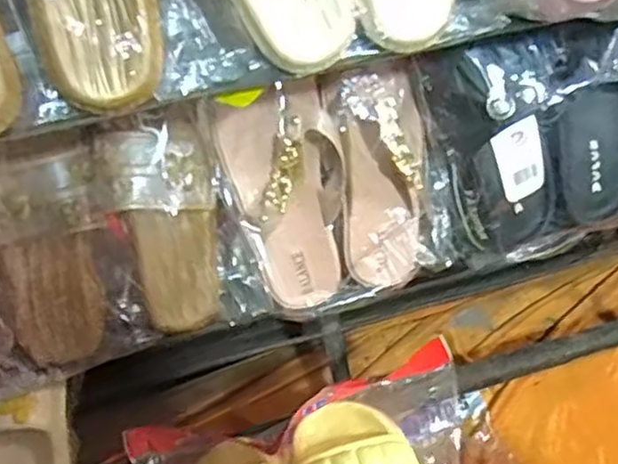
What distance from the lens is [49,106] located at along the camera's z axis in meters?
0.468

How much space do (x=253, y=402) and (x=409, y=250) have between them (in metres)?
0.456

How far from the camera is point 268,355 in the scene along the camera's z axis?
1.005 m

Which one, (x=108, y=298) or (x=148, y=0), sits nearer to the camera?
(x=148, y=0)

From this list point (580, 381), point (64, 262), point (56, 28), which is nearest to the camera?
point (56, 28)

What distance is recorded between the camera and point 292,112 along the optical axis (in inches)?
22.28

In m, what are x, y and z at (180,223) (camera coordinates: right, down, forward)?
(-0.109, -0.007, 0.603)

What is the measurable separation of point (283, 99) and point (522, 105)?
0.626 ft

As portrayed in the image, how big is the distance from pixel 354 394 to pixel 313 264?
0.417ft

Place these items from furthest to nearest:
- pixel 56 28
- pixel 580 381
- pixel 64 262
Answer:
pixel 580 381 > pixel 64 262 > pixel 56 28

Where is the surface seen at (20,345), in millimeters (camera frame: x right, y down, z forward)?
(-241, 95, 595)

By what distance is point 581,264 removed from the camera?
3.494 feet

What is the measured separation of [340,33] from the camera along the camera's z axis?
47.2 centimetres

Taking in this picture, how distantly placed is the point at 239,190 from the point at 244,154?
0.100 ft

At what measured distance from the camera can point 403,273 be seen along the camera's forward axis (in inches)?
24.84

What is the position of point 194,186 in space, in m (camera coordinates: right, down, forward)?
(-0.093, -0.037, 0.575)

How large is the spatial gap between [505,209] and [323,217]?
0.165 metres

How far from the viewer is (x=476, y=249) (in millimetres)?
659

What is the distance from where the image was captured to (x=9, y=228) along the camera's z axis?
21.87 inches

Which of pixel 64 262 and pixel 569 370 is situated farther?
pixel 569 370

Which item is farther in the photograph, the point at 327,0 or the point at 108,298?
the point at 108,298

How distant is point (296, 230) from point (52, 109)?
0.756ft

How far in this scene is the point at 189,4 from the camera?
476mm
